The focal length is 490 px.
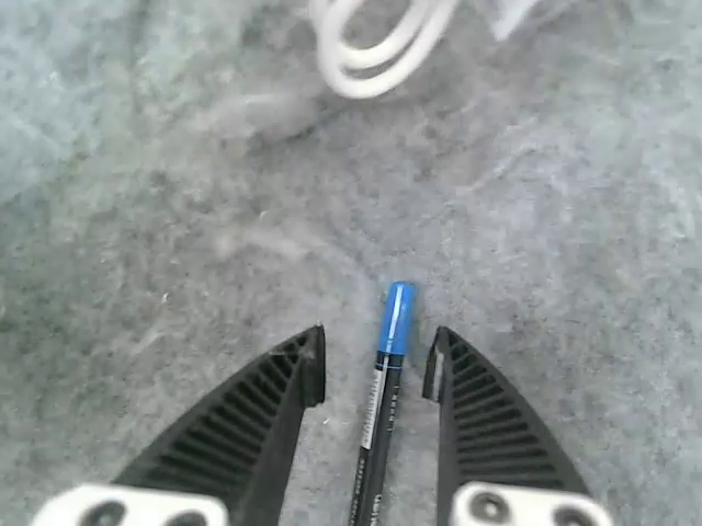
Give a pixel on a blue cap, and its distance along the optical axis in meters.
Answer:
(397, 319), 0.176 meters

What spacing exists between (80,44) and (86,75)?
0.012 m

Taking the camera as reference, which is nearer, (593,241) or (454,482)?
(454,482)

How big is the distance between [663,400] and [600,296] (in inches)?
1.87

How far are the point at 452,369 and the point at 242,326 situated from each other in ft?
0.302

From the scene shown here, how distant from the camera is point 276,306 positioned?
0.183 metres

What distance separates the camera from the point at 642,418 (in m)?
0.192

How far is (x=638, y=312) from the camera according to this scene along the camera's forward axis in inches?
7.60

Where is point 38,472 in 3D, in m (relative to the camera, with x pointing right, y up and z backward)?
(-0.114, -0.074, -0.175)

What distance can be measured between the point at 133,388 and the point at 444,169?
0.140m

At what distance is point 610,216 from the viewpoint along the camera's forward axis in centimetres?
19.3

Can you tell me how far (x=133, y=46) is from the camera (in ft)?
0.600

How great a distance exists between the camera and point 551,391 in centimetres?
18.9

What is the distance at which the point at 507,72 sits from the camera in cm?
19.2

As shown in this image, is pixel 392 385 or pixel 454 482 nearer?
pixel 454 482

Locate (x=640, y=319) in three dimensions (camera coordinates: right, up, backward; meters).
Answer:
(0.109, -0.022, -0.193)

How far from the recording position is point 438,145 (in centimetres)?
18.9
